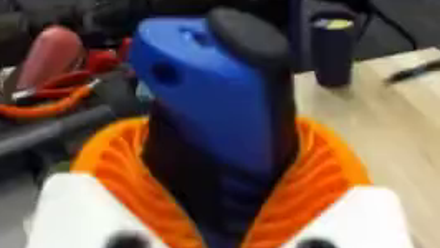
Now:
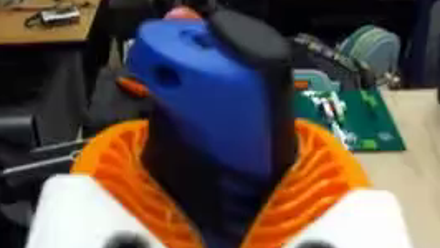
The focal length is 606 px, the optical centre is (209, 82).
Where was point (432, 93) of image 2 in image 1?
[310, 75]
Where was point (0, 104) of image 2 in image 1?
out of view
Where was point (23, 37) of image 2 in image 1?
out of view
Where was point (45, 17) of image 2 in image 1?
out of view
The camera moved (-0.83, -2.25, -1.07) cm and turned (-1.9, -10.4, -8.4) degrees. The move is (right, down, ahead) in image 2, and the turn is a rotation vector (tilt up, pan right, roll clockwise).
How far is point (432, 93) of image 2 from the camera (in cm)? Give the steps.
In image 1: (310, 75)
Lens distortion: small
Corrected for the turn = (310, 75) rotated by (1.9, 10.4, 8.4) degrees = (429, 78)
Shift in y = 78 - 93 = -15 px
Pixels from centre = 78 - 82 = -4 px
Depth = (focal length × move down - pixels from centre × move ahead) / shift = (606 × (-2.25) - (-4) × (-1.07)) / (-15) = (-1363.5 - 4.28) / (-15) = -1367.78 / (-15) = 91.2 cm
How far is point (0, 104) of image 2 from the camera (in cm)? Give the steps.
In image 1: out of view, so can't triangulate
Depth by eye ≈ 157.2 cm
